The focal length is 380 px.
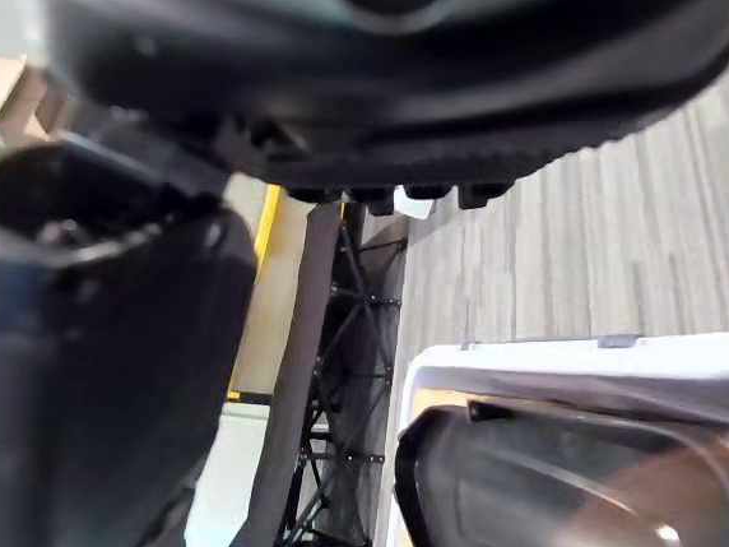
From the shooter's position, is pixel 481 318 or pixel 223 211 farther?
pixel 481 318

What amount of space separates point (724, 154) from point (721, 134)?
1.64 inches

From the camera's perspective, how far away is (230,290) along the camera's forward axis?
68mm

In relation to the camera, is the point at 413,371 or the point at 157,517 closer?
the point at 157,517

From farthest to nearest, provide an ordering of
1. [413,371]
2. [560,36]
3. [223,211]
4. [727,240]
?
[727,240] → [413,371] → [223,211] → [560,36]

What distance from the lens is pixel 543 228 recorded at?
1046 millimetres

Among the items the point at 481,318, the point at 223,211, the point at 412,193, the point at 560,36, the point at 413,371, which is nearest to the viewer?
the point at 560,36

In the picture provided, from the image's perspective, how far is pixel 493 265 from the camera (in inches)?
47.00

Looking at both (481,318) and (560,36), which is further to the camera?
(481,318)

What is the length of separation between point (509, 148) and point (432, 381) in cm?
37.2

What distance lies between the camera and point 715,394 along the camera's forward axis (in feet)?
0.632

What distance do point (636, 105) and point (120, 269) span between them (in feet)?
0.243

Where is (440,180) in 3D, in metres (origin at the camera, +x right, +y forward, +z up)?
(0.015, 0.075, 0.018)

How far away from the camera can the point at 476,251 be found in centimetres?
128.7

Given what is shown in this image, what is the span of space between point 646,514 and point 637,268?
753 mm

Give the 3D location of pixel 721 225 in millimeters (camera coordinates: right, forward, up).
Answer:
(634, 681, 86)

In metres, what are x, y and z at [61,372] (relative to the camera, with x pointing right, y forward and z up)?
(-0.038, 0.048, -0.013)

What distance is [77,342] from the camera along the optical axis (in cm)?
4.9

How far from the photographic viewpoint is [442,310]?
139.0cm

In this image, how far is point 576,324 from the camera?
90.3cm

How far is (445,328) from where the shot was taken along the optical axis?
1.351m

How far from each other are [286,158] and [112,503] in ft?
0.206

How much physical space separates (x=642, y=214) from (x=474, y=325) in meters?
0.551
